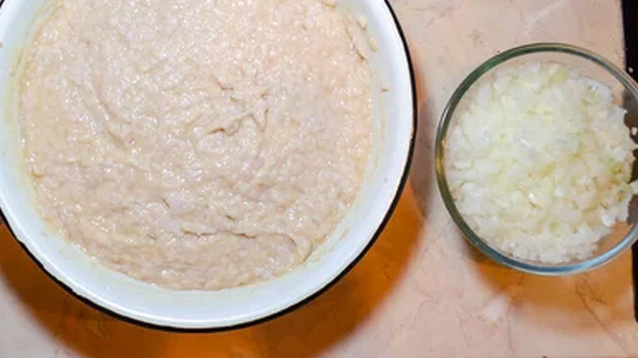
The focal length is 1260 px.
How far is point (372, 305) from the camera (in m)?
0.919
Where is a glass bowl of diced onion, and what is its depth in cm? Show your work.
Position in the image: (551, 159)
Edge pixels: (474, 70), (627, 247)
Size in pixels = √((627 − 474)² + (247 − 70)²) = 234 px
True size ≈ 16.2 cm
Depth = focal length × true size ÷ size in pixels = 1260 × 16.2 ÷ 234 = 87.2 cm
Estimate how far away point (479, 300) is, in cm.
92.0
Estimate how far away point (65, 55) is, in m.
0.869
